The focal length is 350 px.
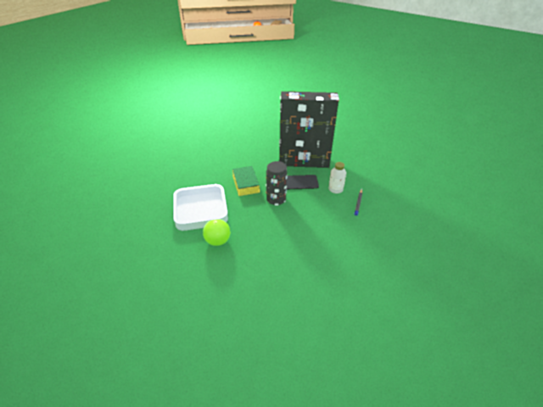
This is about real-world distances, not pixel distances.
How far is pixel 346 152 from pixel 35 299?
1.131 metres

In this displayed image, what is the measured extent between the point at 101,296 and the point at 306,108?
829 mm

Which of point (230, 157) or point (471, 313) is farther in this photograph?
point (230, 157)

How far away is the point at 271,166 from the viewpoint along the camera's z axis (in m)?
1.105

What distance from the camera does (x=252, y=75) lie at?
196.7 cm

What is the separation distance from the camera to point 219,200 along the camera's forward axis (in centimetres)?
119.0

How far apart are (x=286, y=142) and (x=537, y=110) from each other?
1.295 meters

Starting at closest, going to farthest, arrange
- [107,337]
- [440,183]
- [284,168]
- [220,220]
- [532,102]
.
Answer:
[107,337]
[220,220]
[284,168]
[440,183]
[532,102]

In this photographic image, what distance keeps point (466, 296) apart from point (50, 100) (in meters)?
1.939

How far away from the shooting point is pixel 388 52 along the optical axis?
2.241 m

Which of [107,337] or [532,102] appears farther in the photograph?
[532,102]

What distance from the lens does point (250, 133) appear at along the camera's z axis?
1.514 metres

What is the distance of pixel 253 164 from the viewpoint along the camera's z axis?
1.350 meters

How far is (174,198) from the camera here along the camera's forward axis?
115.5cm

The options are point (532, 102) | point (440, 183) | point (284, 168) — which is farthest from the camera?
point (532, 102)

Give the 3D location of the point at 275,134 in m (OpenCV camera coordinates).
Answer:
(0.016, -0.295, 1.510)

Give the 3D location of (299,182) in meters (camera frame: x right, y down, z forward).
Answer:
(0.101, -0.074, 1.254)

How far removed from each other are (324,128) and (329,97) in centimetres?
10.7

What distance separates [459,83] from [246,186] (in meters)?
1.432

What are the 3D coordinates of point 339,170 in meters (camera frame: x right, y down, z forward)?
(0.226, -0.108, 1.172)

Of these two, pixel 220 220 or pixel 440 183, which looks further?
pixel 440 183

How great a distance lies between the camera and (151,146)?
1.439m

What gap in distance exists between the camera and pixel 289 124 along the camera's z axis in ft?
3.992
